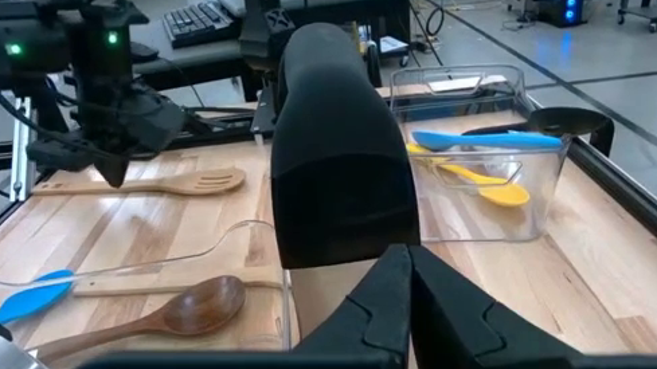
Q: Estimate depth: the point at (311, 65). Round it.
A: About 6 in.
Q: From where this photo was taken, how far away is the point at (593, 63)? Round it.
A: About 130 in.
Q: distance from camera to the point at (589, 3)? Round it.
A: About 186 in.
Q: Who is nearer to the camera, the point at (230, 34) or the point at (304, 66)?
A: The point at (304, 66).
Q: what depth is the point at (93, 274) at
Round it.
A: About 18 in.
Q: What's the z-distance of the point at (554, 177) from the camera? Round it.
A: About 15 in.
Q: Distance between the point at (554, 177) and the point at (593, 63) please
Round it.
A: About 143 in.
